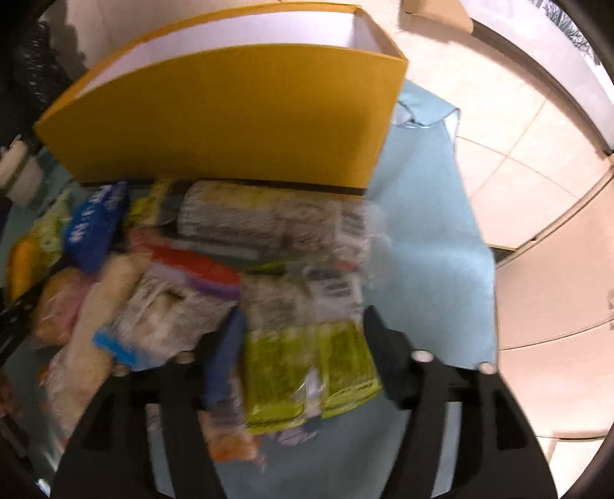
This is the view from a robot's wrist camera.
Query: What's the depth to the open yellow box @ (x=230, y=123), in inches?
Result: 4.6 inches
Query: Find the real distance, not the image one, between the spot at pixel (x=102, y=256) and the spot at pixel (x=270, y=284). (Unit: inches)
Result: 4.9 inches
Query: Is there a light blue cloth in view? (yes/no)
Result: Yes
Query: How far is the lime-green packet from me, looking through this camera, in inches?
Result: 3.5 inches
